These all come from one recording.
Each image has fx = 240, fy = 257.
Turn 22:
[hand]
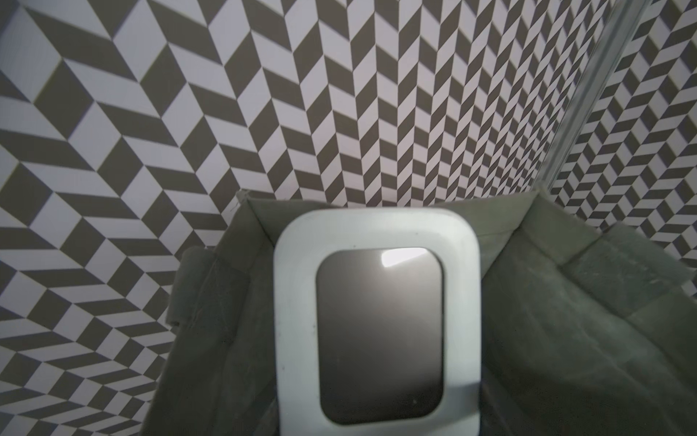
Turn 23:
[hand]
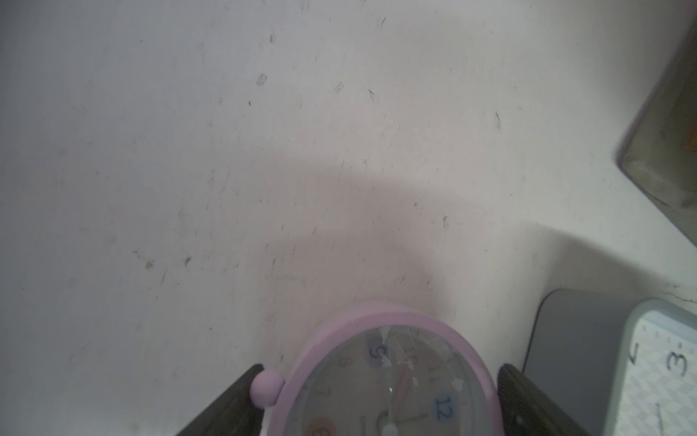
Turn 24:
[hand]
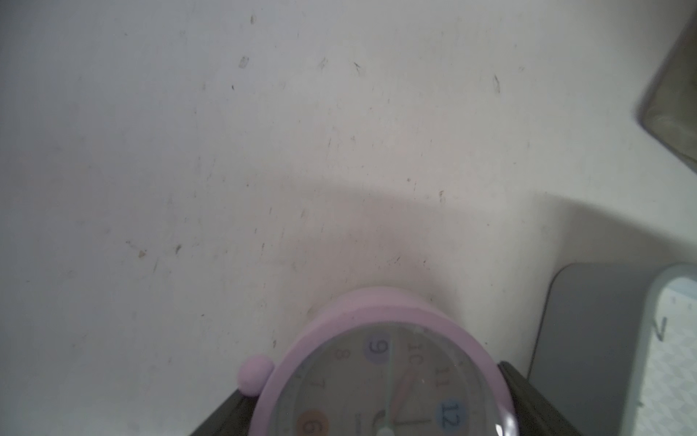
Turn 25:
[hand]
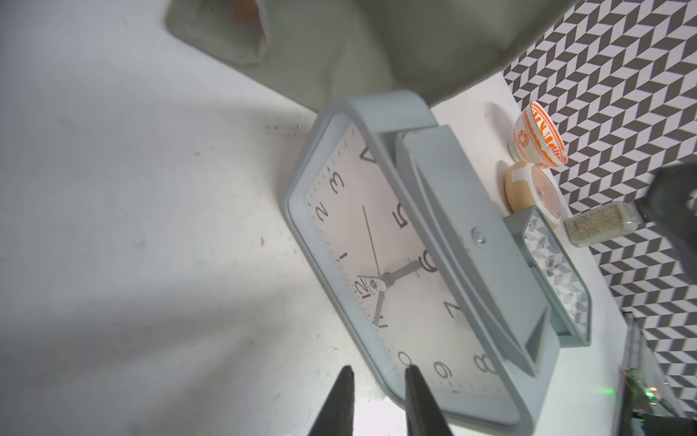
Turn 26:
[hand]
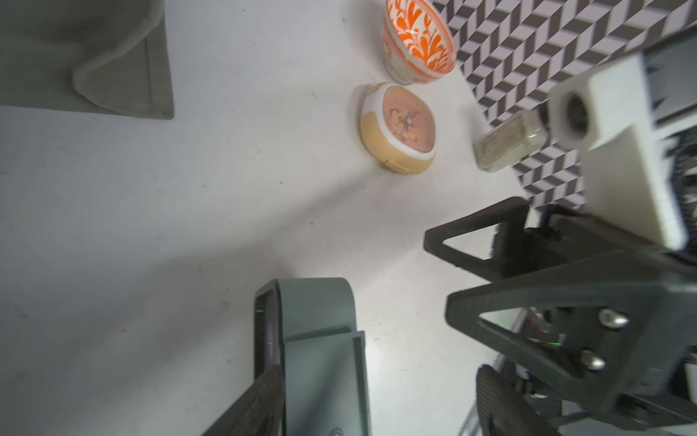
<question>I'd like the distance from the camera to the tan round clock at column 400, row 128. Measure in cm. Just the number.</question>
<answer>27.4</answer>
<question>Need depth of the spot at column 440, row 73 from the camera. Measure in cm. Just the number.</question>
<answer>31.0</answer>
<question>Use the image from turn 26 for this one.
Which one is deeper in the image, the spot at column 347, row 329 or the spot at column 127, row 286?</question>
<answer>spot at column 127, row 286</answer>
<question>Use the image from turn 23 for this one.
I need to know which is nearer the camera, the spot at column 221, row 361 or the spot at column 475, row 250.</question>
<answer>spot at column 221, row 361</answer>
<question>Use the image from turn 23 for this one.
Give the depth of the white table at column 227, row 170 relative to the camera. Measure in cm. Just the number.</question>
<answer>13.4</answer>
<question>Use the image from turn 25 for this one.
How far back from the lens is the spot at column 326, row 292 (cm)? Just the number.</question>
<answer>15.8</answer>
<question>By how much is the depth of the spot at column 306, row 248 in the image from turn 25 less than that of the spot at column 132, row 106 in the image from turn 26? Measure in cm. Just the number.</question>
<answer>4.6</answer>
